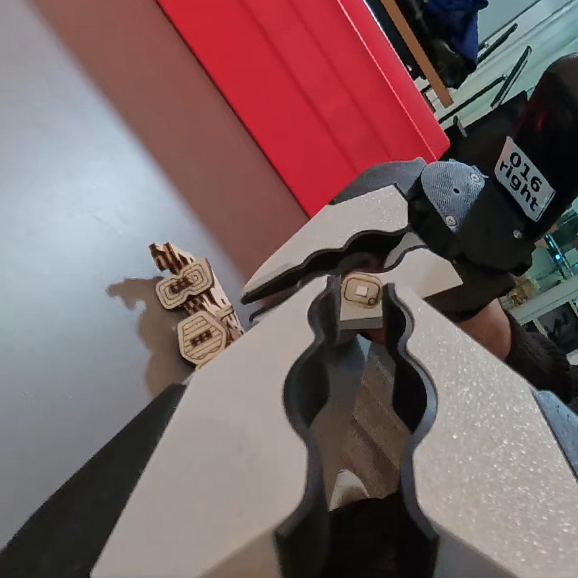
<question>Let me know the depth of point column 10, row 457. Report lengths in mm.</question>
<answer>148 millimeters</answer>
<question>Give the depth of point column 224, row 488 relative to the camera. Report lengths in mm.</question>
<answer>75 millimeters</answer>
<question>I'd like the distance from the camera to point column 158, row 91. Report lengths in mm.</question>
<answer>328 millimeters</answer>
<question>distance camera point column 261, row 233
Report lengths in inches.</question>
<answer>13.2 inches</answer>
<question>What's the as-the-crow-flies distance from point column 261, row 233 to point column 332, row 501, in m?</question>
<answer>0.164 meters</answer>
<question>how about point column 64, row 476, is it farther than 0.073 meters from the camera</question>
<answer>yes</answer>
